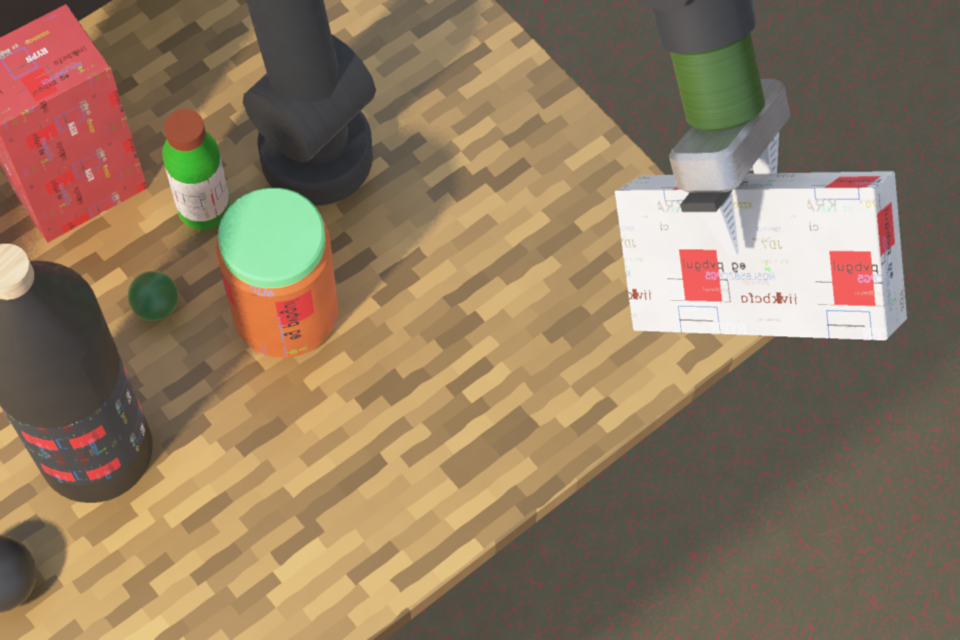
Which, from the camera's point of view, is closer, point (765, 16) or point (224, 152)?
point (224, 152)

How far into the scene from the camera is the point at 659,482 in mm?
2118

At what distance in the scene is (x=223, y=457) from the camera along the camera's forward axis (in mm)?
1312

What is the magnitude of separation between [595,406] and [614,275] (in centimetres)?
11.7

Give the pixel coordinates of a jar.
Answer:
(278, 272)

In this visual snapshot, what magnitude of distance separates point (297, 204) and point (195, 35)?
0.298 m

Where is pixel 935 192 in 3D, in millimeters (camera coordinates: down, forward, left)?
(-173, 2306, -617)

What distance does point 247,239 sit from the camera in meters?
1.239

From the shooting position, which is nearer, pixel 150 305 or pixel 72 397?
pixel 72 397

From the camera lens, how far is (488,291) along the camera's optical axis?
1378 millimetres

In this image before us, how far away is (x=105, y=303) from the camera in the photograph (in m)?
1.365

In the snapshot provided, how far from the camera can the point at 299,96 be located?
4.249 feet

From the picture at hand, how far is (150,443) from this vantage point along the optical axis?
1.303 metres

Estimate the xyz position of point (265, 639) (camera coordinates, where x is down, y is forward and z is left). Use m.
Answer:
(0.235, 1.252, 0.158)

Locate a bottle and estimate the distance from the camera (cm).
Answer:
(194, 170), 131.3 cm

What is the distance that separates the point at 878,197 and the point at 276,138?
0.546 metres

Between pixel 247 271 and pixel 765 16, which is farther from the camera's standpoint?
pixel 765 16

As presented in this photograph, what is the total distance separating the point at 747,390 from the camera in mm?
2174

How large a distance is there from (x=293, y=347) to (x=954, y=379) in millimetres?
1147
